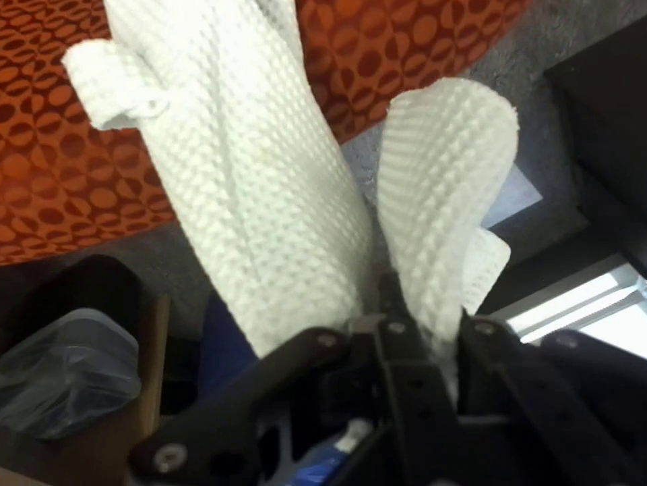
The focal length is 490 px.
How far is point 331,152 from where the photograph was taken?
192 mm

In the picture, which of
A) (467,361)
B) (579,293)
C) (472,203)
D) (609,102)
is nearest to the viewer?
(467,361)

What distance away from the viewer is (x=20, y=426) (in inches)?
50.28

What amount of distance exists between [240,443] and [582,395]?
0.08 m

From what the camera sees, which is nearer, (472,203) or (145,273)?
(472,203)

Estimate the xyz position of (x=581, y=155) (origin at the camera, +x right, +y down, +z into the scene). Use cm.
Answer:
(74.3, -25.2, 143.4)

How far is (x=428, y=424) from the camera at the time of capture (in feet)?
0.28

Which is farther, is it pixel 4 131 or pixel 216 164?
pixel 4 131

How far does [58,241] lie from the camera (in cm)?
27.2

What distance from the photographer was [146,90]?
0.17m

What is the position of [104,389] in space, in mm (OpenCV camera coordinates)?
(-559, 373, 1259)

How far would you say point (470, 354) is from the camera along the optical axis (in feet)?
0.39

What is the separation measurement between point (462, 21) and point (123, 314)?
4.144 ft

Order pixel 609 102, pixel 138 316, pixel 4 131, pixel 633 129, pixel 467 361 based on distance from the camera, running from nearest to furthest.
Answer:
1. pixel 467 361
2. pixel 4 131
3. pixel 633 129
4. pixel 609 102
5. pixel 138 316

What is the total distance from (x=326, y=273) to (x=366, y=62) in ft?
0.41

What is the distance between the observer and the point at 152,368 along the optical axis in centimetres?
135.1

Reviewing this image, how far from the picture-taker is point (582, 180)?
1527 millimetres

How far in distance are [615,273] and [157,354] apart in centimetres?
140.8

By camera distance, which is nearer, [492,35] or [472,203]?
[472,203]

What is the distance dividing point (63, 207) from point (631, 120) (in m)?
1.22

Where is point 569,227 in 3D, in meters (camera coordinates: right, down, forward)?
(0.835, -0.054, 1.686)

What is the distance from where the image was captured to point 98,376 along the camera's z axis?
1228 millimetres

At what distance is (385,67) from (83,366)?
3.936 feet
